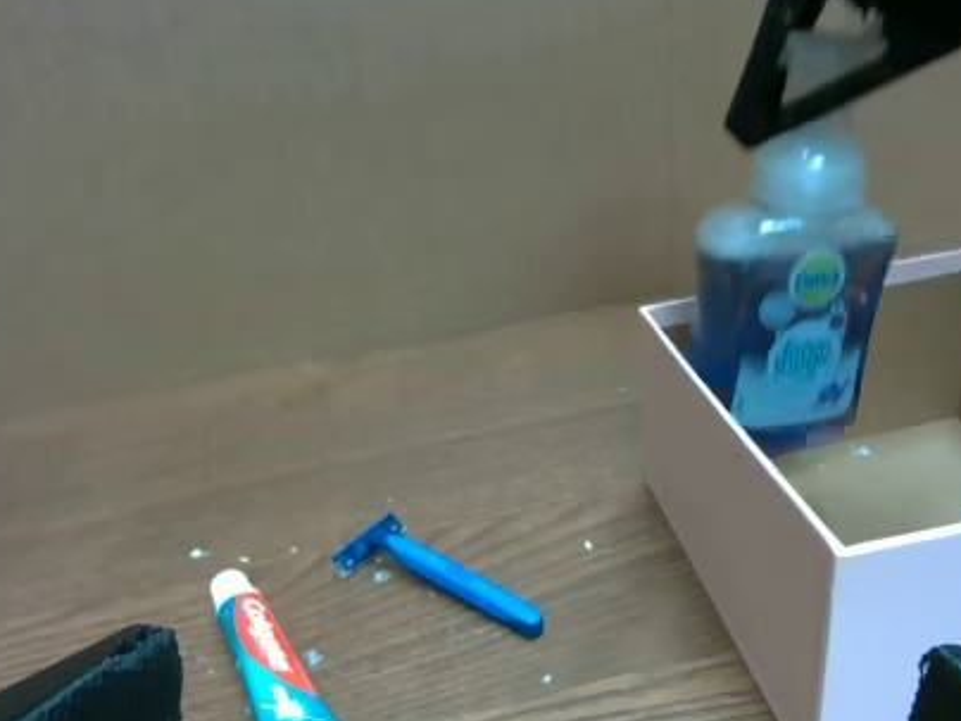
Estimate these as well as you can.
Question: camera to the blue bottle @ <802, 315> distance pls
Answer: approx. 307 mm

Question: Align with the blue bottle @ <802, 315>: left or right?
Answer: right

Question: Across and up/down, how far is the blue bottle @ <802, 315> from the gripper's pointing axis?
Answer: 103 mm to the right, 33 mm down

